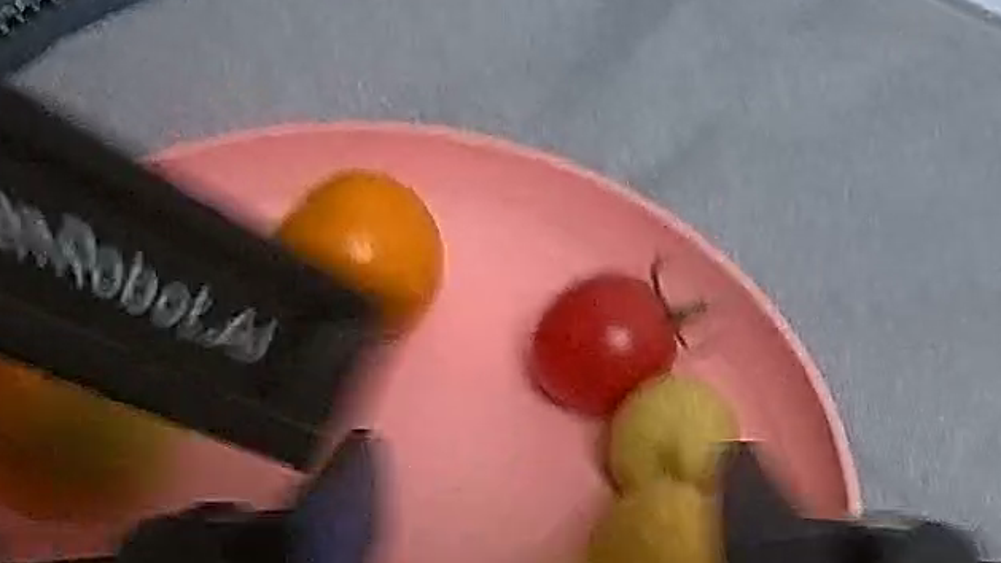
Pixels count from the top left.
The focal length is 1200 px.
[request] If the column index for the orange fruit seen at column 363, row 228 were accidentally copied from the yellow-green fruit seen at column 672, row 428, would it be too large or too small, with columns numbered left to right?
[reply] too large
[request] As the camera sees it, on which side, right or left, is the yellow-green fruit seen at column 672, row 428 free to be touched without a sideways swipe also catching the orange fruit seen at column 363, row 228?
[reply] right
